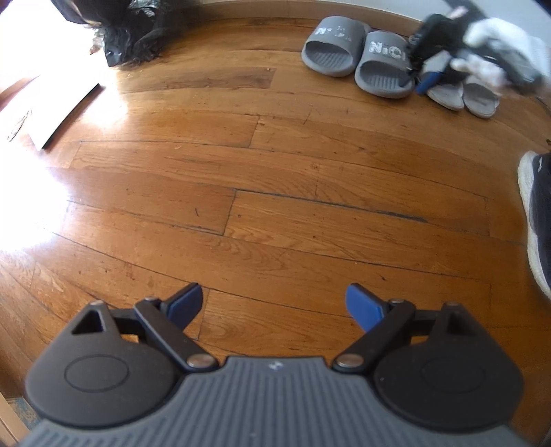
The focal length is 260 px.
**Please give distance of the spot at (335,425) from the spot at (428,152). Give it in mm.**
387 mm

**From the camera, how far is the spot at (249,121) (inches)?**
14.2 in

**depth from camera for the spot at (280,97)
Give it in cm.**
37.4 cm

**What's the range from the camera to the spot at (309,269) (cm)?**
28.2 cm

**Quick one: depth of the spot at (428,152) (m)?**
0.321 m

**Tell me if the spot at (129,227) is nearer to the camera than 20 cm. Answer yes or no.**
no

